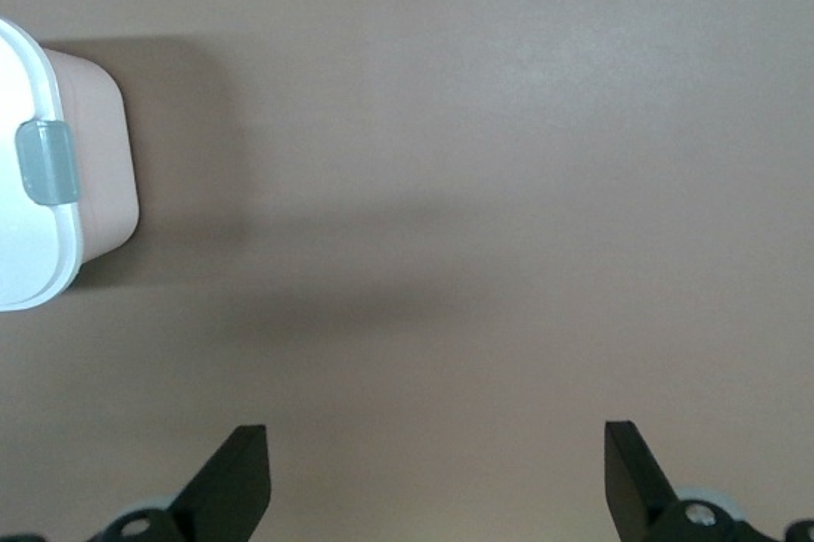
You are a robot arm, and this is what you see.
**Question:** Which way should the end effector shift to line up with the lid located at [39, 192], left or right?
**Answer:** Hmm, left.

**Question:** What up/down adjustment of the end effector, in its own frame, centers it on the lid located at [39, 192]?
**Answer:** Shift 5 centimeters up.

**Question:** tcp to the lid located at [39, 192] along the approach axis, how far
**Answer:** That'd be 28 centimeters.

